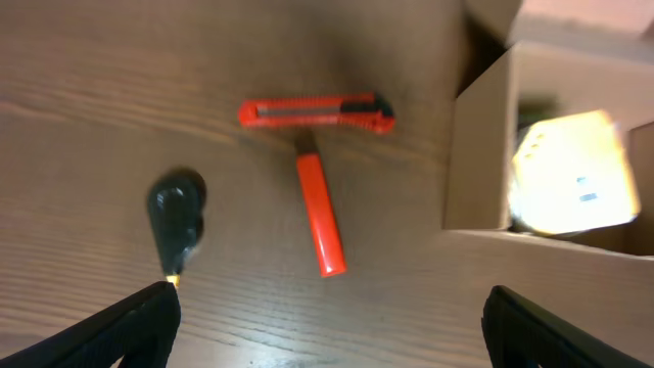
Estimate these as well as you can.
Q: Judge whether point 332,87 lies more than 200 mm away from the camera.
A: yes
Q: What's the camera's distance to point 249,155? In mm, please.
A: 316 mm
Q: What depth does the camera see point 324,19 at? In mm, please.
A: 343 mm
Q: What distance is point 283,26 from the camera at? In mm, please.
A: 339 mm
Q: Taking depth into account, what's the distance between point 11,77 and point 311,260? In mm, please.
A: 334 mm
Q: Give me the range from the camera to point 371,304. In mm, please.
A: 302 mm
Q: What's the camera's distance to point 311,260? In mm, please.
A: 305 mm
